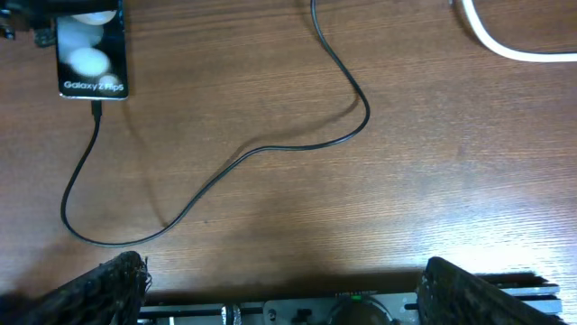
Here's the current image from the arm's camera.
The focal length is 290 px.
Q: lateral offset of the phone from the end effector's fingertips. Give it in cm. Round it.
Left: 23 centimetres

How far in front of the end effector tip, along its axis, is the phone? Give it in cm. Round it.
30 centimetres

